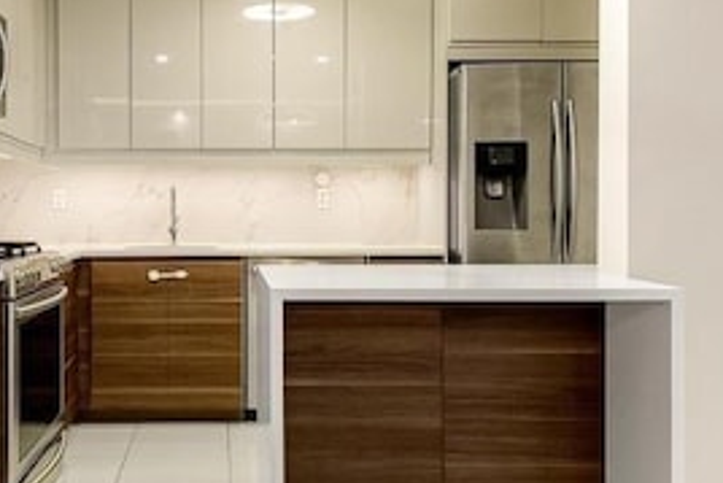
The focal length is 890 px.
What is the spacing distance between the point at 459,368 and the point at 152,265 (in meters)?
2.23

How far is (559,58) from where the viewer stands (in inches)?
177

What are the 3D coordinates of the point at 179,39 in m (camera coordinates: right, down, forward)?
(-0.94, -1.04, 4.49)

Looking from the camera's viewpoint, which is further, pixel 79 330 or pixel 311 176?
pixel 311 176

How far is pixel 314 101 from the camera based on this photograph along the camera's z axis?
15.2ft

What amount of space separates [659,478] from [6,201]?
12.2 ft

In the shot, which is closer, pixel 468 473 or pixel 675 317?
pixel 675 317

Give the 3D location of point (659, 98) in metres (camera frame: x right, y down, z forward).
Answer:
(0.76, -0.38, 2.47)

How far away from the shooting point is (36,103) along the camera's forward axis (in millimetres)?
4125

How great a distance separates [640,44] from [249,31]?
2.53 meters

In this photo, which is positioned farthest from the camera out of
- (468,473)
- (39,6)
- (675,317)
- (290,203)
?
(290,203)

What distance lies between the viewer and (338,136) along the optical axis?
4.65 meters

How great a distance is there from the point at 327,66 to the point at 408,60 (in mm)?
417

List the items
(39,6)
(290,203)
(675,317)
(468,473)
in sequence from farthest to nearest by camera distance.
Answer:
(290,203) → (39,6) → (468,473) → (675,317)

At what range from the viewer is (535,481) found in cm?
254

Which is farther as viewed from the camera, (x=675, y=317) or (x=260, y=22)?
(x=260, y=22)

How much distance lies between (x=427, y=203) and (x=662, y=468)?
292cm

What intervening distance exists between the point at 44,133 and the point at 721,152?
10.3ft

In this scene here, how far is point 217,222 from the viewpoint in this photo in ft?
16.3

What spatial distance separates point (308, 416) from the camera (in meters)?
2.46

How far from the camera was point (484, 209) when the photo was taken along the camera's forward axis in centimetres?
447

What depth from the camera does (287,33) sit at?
4.57m

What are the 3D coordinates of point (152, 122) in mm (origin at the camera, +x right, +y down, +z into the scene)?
(-1089, -616, 4506)
